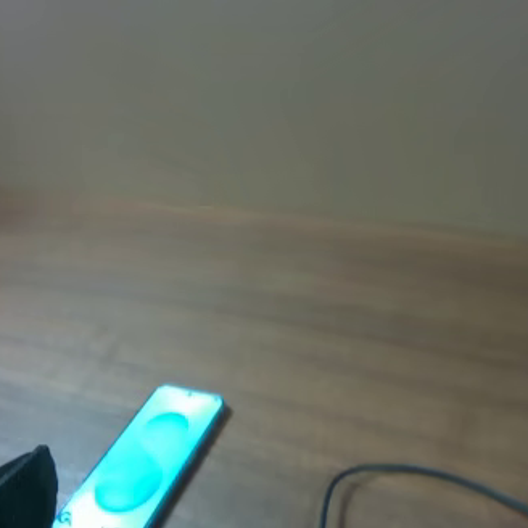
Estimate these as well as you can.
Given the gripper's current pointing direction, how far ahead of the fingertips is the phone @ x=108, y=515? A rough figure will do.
19 cm.
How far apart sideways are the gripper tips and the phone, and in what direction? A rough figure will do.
Left by 14 cm.
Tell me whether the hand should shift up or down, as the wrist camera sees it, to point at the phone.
Down.
